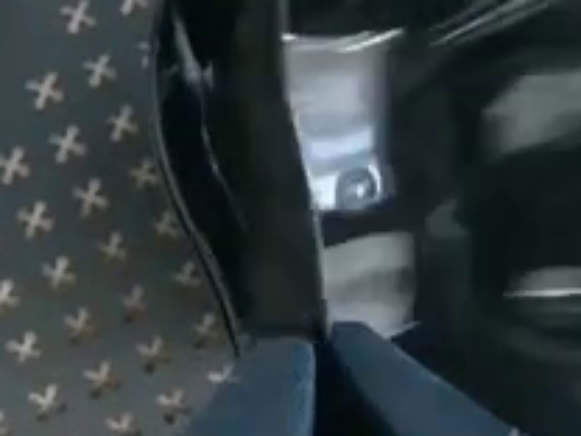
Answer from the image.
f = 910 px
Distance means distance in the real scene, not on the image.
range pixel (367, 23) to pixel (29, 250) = 8 cm
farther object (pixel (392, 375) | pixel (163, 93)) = Pixel (163, 93)
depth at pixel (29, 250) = 17 cm
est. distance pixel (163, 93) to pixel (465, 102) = 6 cm
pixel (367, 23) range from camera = 18 cm
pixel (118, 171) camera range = 18 cm
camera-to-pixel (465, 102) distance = 18 cm
